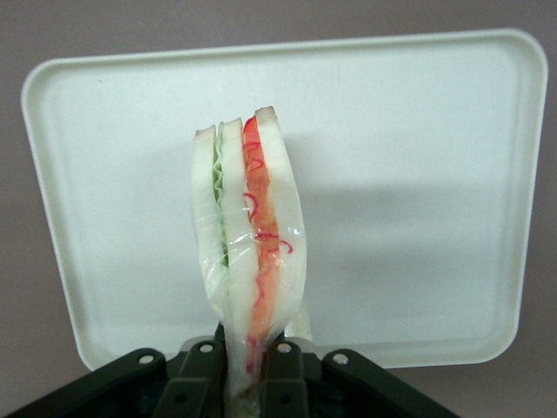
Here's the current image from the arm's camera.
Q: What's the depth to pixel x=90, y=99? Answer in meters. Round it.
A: 0.25 meters.
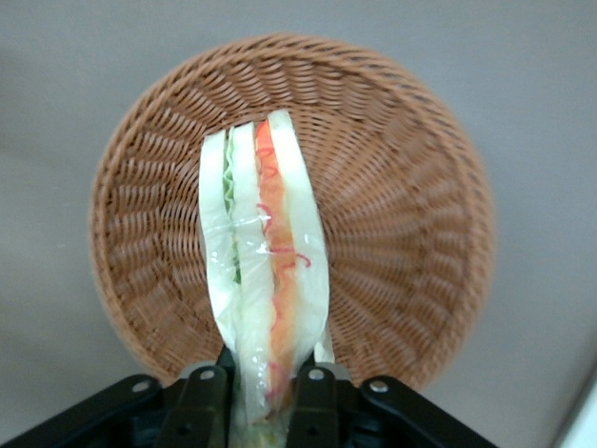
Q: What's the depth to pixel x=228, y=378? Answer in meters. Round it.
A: 0.12 meters.
